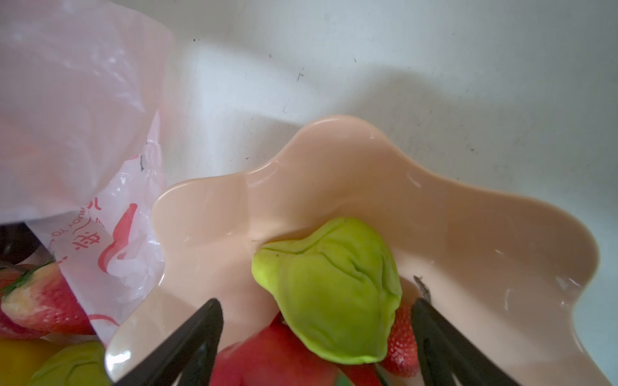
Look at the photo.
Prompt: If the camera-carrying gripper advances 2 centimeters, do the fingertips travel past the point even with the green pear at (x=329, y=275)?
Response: yes

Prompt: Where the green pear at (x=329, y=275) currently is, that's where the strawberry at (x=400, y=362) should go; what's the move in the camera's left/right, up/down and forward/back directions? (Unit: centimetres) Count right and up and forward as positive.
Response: -4.1, 5.6, -2.5

